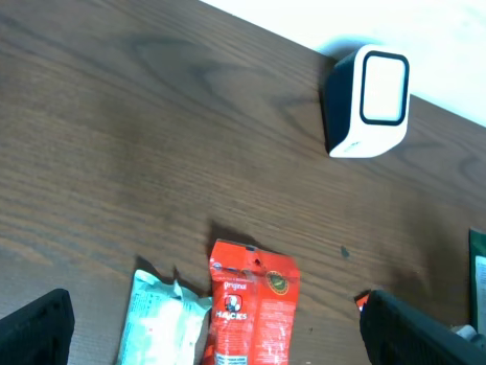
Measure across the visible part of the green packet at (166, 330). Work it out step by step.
Real size ≈ 6.7 cm
Edges: (126, 322), (196, 337)
Size in pixels = sqrt((196 - 126)^2 + (337 - 322)^2) = 72 px
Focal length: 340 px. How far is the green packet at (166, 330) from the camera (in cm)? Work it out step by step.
Depth = focal length * real size / size in pixels = 340 * 6.7 / 72 = 31.6 cm
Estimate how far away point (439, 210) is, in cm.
50.1
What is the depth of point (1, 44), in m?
0.345
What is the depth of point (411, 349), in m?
0.073
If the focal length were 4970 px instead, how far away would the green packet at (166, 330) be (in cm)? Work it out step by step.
Depth = focal length * real size / size in pixels = 4970 * 6.7 / 72 = 462.5 cm
